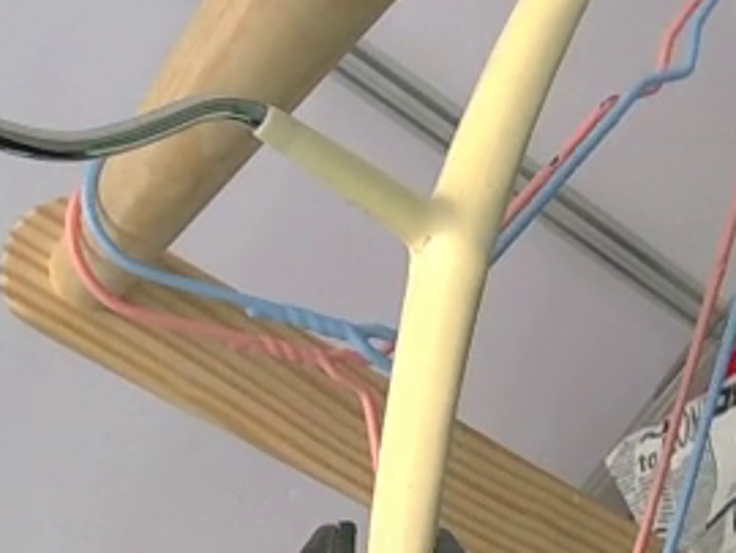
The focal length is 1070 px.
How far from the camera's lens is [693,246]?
1.000 m

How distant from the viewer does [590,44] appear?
2.802ft

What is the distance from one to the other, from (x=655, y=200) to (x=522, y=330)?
16.7cm

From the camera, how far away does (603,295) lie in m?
1.019

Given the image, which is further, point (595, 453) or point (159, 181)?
point (595, 453)

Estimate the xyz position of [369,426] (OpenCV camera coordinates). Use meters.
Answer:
(0.001, 0.057, 0.402)

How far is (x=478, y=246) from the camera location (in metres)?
0.130

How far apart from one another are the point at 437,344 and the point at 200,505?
696 mm

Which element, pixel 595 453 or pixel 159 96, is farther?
pixel 595 453

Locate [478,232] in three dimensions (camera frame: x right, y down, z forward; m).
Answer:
(0.013, -0.005, 0.130)

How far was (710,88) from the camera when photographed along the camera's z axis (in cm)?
83.8

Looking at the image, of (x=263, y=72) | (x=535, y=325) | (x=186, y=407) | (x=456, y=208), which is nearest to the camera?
(x=456, y=208)

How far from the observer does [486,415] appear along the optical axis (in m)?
0.922

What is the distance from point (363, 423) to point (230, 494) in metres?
0.420

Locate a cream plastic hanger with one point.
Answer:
[432, 347]

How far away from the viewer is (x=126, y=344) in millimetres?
378

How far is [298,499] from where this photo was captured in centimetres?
82.1

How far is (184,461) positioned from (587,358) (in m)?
0.400
